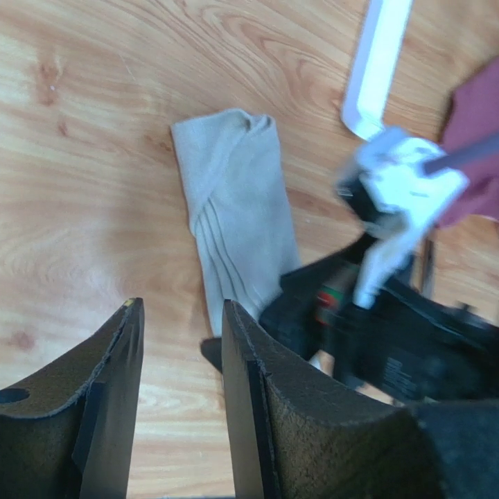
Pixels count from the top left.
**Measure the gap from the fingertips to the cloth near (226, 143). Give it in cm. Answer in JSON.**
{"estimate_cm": 22.3}

